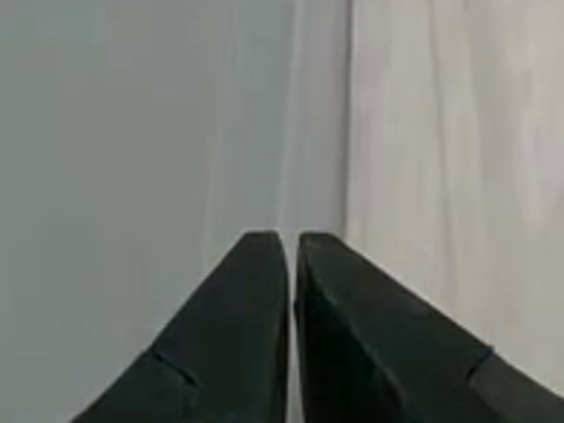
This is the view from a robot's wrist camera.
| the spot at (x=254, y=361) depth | 7.4 centimeters |
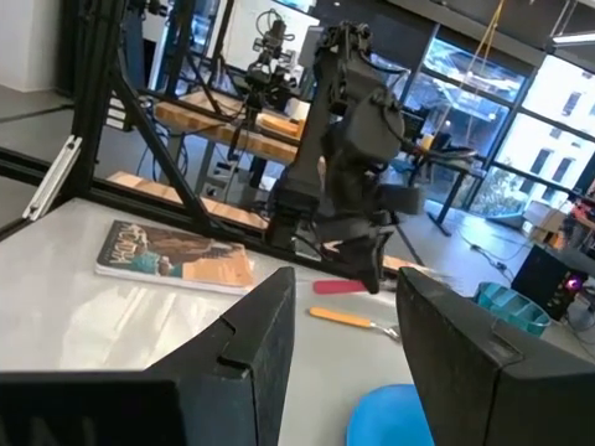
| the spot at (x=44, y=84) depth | 381.8 centimeters |
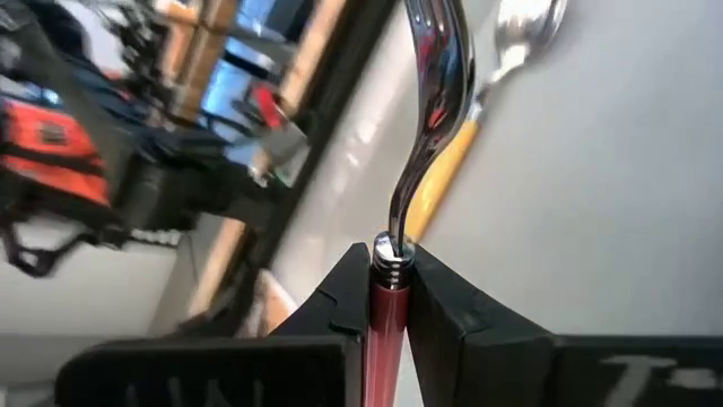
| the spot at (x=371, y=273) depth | 9.0 centimeters |
